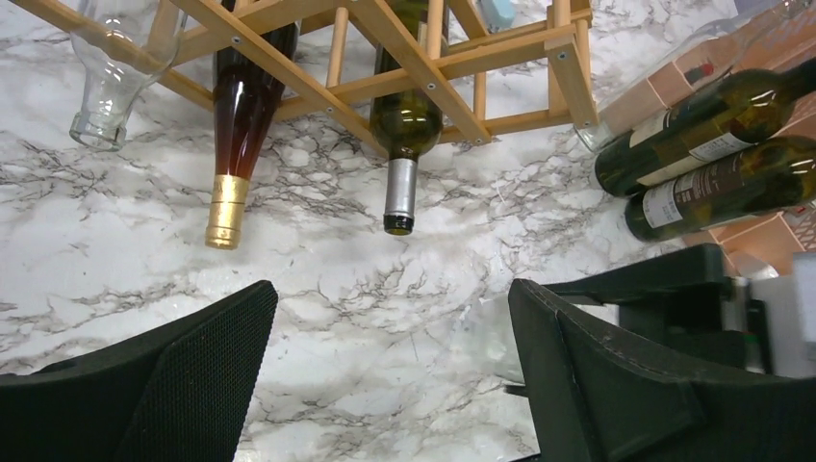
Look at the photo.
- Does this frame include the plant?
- No
